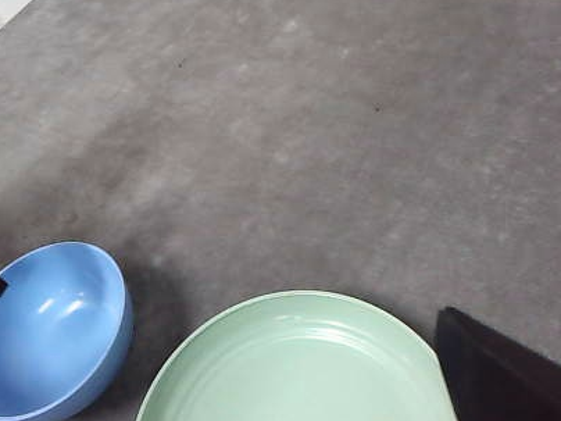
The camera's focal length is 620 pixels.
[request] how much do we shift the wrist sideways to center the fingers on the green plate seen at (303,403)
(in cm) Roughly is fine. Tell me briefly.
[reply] 6 cm right, more or less.
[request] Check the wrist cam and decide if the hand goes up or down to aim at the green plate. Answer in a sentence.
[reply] It's down.
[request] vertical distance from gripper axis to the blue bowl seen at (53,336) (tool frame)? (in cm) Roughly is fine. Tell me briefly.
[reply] 22 cm down in the tool frame.
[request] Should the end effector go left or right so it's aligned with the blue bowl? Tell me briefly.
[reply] Looks like left.
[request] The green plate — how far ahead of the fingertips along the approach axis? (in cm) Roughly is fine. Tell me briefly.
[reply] Something like 21 cm.
